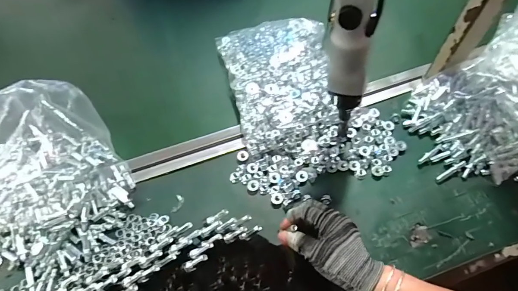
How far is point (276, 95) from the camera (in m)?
0.51
